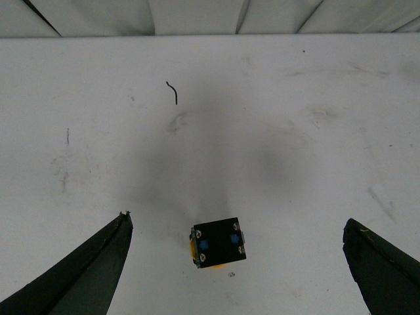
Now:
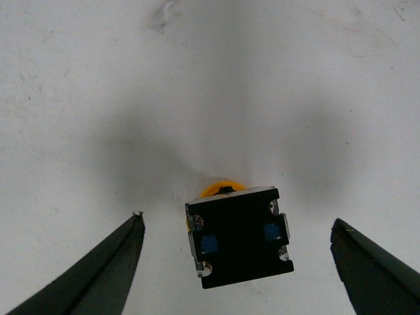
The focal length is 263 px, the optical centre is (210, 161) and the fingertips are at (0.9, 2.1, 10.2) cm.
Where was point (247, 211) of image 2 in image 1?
[222, 228]
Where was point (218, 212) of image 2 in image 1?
[208, 229]
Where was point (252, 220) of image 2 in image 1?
[225, 232]
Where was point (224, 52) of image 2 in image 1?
[212, 145]
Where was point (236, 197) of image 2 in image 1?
[217, 221]
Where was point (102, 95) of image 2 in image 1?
[136, 170]
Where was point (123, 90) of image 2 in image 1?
[149, 168]
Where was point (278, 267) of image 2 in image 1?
[238, 256]
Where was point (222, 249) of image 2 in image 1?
[210, 247]
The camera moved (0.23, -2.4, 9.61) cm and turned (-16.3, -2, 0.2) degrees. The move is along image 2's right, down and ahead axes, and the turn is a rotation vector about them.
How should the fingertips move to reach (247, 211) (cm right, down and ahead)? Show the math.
Same point in image 1: (222, 228)
Lens distortion: small
With the camera's turn undone = (222, 228) rotated by (16.3, 2, -0.2) degrees = (231, 152)
Parallax in y = 152 - 211 = -59 px
Pixels from centre = 152 - 161 = -9 px
Depth = (focal length * move down - pixels from centre * move ahead) / parallax = (263 * (-2.4) - (-9) * 9.61) / (-59) = (-631.2 - (-86.49)) / (-59) = -544.71 / (-59) = 9.2 cm
Right of the camera = (x - centre x) * depth / focal length = (247 - 210) * 9.2 / 263 = 1.3 cm
Down from the camera = (y - centre y) * depth / focal length = (211 - 161) * 9.2 / 263 = 1.7 cm
Offset = (right, down, depth) - fingertips = (1.3, 1.7, 9.2) - (0.9, 2.1, 10.2) = (0.4, -0.4, -1.0) cm
Between the fingers? yes
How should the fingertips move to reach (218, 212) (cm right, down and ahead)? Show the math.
Same point in image 1: (208, 229)
Lens distortion: small
With the camera's turn undone = (208, 229) rotated by (16.3, 2, -0.2) degrees = (217, 153)
Parallax in y = 153 - 212 = -59 px
Pixels from centre = 153 - 161 = -8 px
Depth = (focal length * move down - pixels from centre * move ahead) / parallax = (263 * (-2.4) - (-8) * 9.61) / (-59) = (-631.2 - (-76.88)) / (-59) = -554.32 / (-59) = 9.4 cm
Right of the camera = (x - centre x) * depth / focal length = (218 - 210) * 9.4 / 263 = 0.3 cm
Down from the camera = (y - centre y) * depth / focal length = (212 - 161) * 9.4 / 263 = 1.8 cm
Offset = (right, down, depth) - fingertips = (0.3, 1.8, 9.4) - (0.9, 2.1, 10.2) = (-0.6, -0.3, -0.8) cm
Between the fingers? yes
